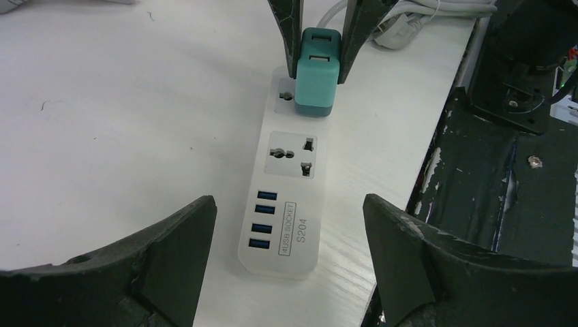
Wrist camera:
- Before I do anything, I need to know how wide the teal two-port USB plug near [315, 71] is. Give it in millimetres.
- roughly 26 mm
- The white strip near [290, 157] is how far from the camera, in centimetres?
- Estimated at 20.9 cm.
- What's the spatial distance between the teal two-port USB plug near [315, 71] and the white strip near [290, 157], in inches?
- About 2.4 in.
